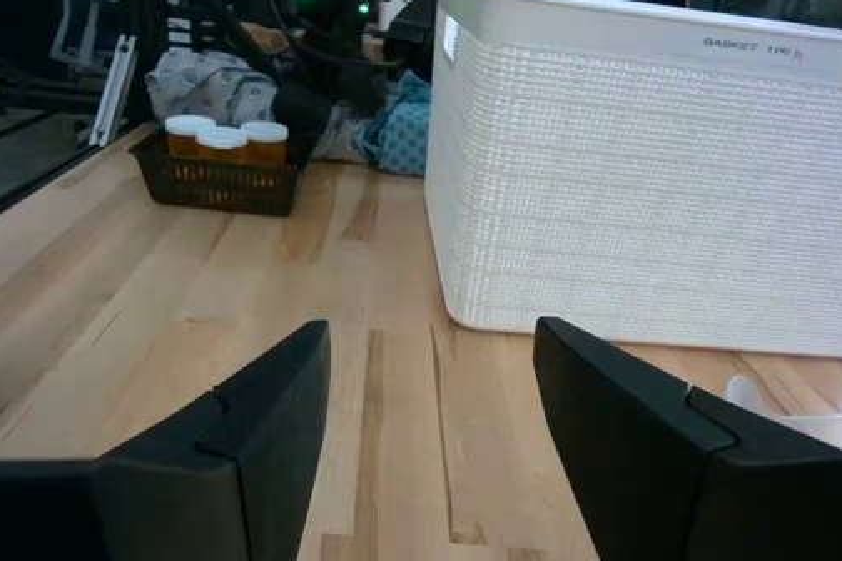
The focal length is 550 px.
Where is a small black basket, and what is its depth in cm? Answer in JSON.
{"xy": [189, 182], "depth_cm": 48.5}
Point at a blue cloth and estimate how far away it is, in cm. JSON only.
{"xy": [393, 137], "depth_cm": 63.2}
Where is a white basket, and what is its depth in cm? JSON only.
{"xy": [680, 171], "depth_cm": 32.0}
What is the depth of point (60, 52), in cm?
277.6
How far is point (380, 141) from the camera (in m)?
0.639
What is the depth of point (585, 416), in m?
0.085
